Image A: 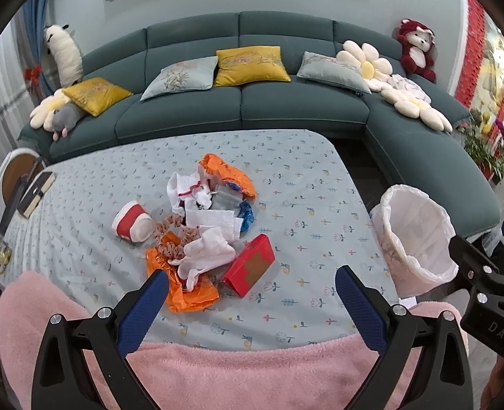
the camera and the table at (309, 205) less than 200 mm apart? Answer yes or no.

No

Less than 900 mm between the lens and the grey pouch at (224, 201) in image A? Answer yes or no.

Yes

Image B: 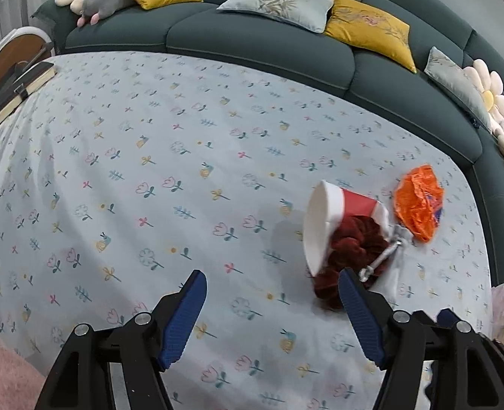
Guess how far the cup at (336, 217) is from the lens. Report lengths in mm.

193 mm

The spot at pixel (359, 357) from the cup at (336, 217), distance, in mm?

144 mm

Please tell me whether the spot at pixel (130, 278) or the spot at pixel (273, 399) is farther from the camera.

The spot at pixel (130, 278)

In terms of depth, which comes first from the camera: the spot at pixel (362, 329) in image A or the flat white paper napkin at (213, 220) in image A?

The spot at pixel (362, 329) in image A

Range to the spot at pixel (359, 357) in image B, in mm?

174 mm

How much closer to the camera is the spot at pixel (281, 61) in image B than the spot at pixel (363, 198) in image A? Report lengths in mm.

333 mm

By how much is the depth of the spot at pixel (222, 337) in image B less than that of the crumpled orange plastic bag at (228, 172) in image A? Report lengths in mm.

195 mm

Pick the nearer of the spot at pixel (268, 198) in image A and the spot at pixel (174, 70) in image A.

The spot at pixel (268, 198) in image A

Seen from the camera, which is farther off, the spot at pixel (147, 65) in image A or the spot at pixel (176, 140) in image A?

The spot at pixel (147, 65) in image A

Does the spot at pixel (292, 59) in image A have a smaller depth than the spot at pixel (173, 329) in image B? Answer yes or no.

No

